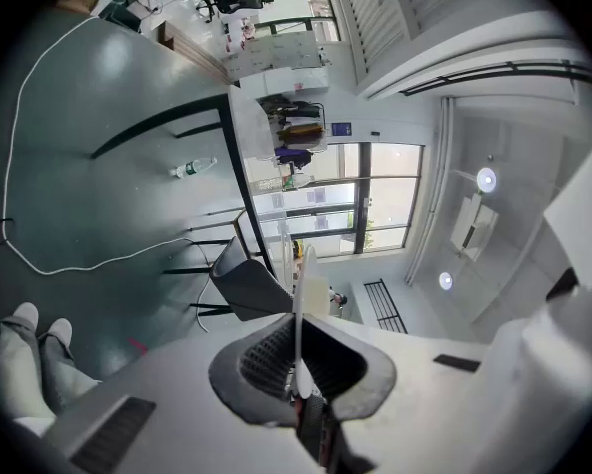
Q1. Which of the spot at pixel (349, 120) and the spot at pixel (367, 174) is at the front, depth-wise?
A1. the spot at pixel (349, 120)

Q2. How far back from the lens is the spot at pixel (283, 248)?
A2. roughly 0.93 m

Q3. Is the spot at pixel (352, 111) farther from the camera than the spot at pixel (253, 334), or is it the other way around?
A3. the spot at pixel (352, 111)

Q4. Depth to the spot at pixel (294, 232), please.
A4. roughly 4.76 m

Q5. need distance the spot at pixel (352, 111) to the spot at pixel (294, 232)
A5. roughly 3.64 m

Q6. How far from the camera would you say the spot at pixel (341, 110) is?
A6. roughly 2.75 m

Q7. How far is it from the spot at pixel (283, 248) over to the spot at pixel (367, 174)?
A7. roughly 3.95 m

